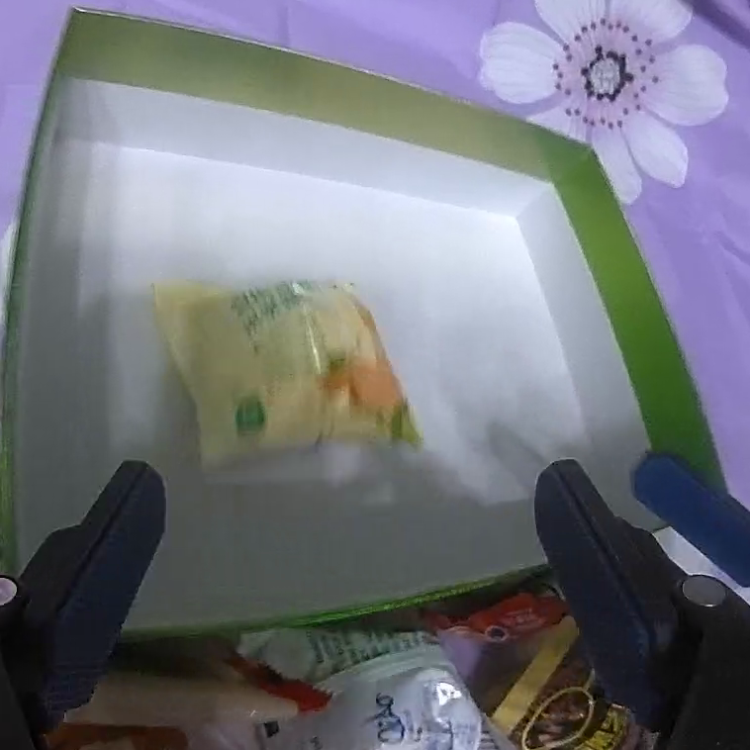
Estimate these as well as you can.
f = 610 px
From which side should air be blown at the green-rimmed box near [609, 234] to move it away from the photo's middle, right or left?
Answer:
left
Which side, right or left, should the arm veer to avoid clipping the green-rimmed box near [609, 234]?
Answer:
left
